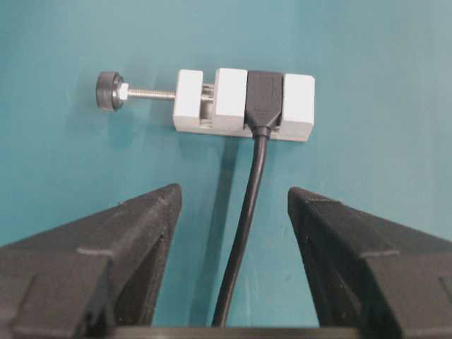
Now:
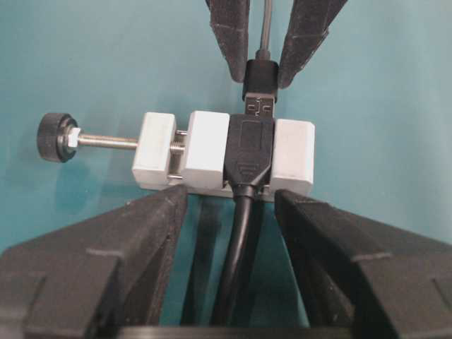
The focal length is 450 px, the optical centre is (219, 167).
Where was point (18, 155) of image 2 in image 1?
[76, 103]
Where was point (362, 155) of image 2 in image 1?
[356, 107]
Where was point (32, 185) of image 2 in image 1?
[90, 128]
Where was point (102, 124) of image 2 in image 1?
[142, 77]
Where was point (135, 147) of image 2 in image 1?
[173, 99]
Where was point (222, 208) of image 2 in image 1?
[241, 150]
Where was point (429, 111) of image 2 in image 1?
[415, 70]
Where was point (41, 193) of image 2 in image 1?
[98, 135]
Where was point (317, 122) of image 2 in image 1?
[320, 78]
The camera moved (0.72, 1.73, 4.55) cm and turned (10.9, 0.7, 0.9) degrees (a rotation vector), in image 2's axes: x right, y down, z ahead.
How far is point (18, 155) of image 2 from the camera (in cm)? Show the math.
In image 1: (76, 103)
Lens distortion: small
With the camera's turn undone = (76, 103) rotated by (-10.9, -0.7, -0.9) degrees = (71, 191)
Shift in x = 71 - 18 = 53 px
Pixels from centre = 71 - 219 = -148 px
Depth = (focal length * move right - pixels from centre * move ahead) / shift = (450 * 0.72 - (-148) * 4.55) / 53 = (324 - (-673.4)) / 53 = 997.4 / 53 = 18.8 cm
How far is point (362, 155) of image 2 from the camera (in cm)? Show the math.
In image 1: (356, 107)
Lens distortion: small
With the camera's turn undone = (356, 107) rotated by (-10.9, -0.7, -0.9) degrees = (349, 191)
Shift in y = 191 - 155 = 36 px
Pixels from centre = 191 - 167 = 24 px
Depth = (focal length * move down - pixels from centre * move ahead) / shift = (450 * 1.73 - 24 * 4.55) / 36 = (778.5 - 109.2) / 36 = 669.3 / 36 = 18.6 cm
